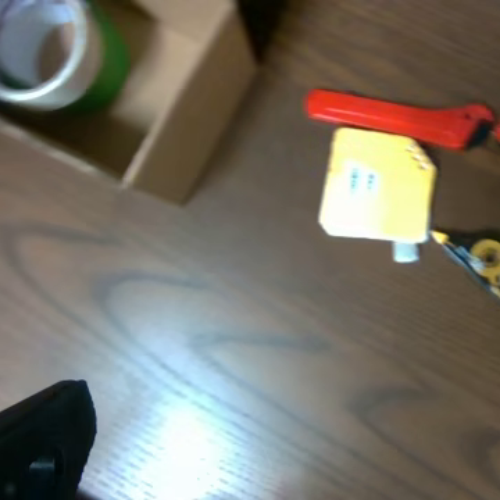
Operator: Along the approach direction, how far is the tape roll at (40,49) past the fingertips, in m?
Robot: 0.350 m more.
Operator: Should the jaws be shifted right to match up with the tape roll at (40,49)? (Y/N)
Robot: N
